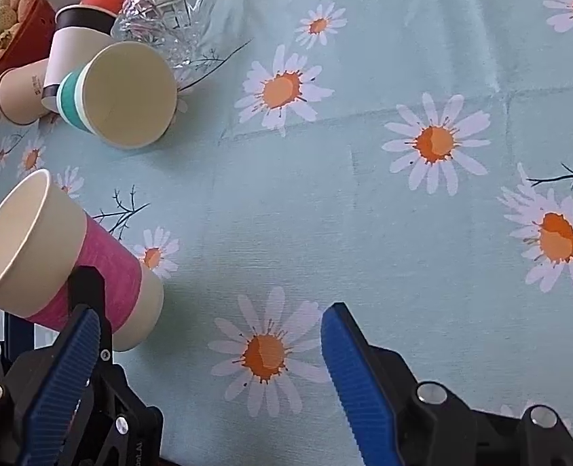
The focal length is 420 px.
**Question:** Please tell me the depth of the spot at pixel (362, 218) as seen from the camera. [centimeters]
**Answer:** 20.2 centimeters.

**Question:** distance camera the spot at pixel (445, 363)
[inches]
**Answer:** 6.5 inches.

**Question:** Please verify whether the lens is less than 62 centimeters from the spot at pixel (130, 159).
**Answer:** Yes.

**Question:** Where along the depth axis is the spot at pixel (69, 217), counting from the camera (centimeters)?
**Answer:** 16.8 centimeters.

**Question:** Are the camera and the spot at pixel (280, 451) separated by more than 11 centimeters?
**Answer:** Yes.

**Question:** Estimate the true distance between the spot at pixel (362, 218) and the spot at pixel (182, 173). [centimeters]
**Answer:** 13.0 centimeters.

